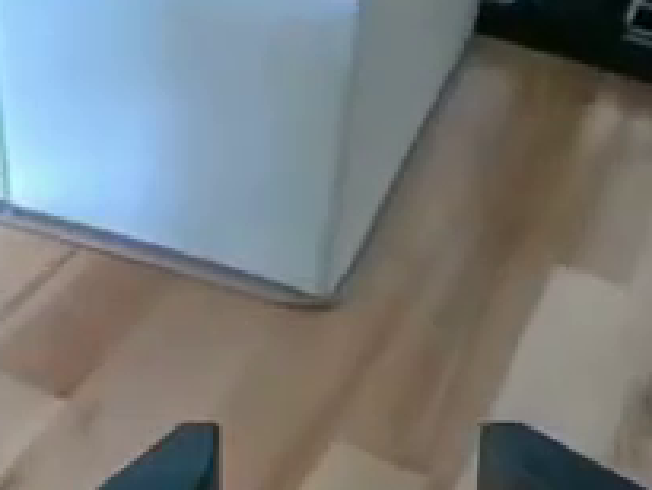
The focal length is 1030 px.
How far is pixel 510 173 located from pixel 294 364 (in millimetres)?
187

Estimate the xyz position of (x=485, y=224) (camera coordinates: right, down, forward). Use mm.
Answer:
(73, -9, 485)

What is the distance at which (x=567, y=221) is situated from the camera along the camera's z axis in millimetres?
495

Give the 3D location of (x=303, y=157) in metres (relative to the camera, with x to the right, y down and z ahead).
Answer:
(-0.009, -0.032, 0.388)

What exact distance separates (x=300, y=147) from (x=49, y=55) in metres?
0.106

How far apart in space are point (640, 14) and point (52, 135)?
382 millimetres

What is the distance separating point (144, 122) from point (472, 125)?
217mm

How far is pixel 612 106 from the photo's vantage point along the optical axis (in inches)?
23.44

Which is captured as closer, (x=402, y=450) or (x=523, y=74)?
(x=402, y=450)

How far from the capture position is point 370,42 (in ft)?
1.212

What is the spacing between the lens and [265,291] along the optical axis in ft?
1.396

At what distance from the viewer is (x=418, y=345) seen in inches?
16.12

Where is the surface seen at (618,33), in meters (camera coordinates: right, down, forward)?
(0.172, -0.124, 0.625)

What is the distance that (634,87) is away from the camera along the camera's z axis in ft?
2.025

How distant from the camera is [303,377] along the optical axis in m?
0.388

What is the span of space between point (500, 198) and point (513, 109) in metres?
0.093

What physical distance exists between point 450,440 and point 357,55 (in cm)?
14.0

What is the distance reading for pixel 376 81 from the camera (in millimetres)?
400

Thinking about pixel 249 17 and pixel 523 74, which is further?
pixel 523 74

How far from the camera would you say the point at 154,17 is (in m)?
0.375
